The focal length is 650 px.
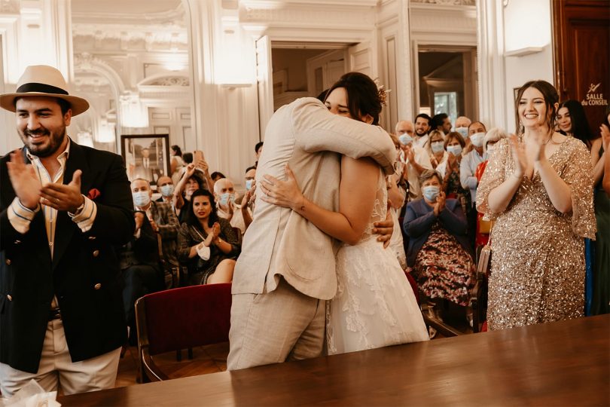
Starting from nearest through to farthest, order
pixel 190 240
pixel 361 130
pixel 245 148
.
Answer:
pixel 361 130 → pixel 190 240 → pixel 245 148

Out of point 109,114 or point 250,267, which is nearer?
point 250,267

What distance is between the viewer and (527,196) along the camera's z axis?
286 cm

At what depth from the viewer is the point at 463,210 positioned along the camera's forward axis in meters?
5.33

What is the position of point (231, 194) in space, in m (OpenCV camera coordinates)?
(-0.64, -0.07, 5.61)

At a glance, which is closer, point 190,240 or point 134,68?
point 190,240

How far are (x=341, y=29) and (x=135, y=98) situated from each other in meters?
3.03

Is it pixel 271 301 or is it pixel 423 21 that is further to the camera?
pixel 423 21

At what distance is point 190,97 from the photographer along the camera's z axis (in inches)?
326

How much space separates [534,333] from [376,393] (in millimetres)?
686

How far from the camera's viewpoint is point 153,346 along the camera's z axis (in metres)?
2.31

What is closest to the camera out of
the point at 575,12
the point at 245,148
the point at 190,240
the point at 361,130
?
the point at 361,130

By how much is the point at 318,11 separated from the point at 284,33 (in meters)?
0.58

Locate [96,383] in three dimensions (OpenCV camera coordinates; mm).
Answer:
(-640, 550, 1985)

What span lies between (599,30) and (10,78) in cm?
637

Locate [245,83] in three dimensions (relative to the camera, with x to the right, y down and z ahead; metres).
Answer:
(-0.73, -1.48, 7.99)

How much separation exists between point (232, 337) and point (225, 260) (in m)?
2.87

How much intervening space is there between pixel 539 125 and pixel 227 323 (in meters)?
1.60

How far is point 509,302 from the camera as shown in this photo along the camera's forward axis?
2920mm

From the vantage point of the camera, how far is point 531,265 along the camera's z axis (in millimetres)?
2871

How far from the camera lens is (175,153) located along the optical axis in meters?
8.60

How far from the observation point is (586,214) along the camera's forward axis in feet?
9.25

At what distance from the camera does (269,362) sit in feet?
5.75
